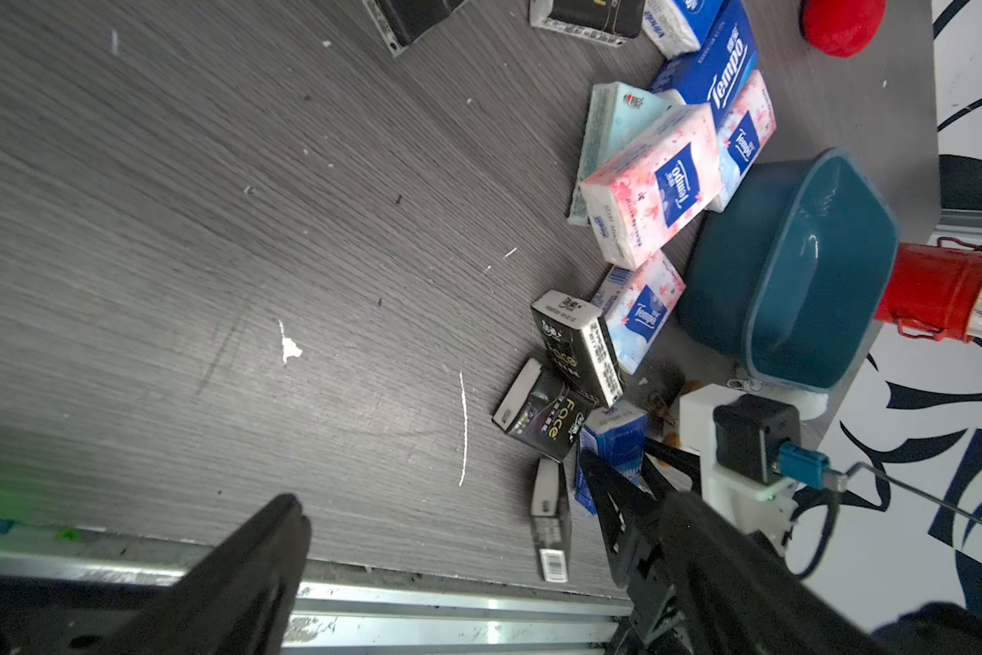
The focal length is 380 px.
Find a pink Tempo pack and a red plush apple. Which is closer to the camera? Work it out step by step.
Pink Tempo pack: at (658, 181), depth ≈ 19.1 cm
Red plush apple: at (845, 5), depth ≈ 28.6 cm
Depths: 19.1 < 28.6
Closer: pink Tempo pack
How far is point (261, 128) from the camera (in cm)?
15.4
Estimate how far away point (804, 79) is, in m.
0.333
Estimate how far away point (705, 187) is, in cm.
20.9
